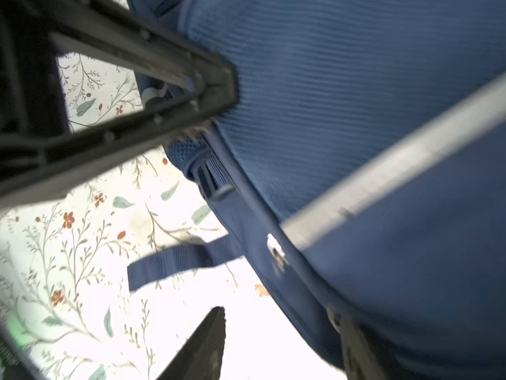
wrist-cam TCP alignment to the bag at [405, 171]: Right: 2 inches, up: 2 inches
fingertip-to-strap at [185, 257] lateral offset: Left: 4 inches
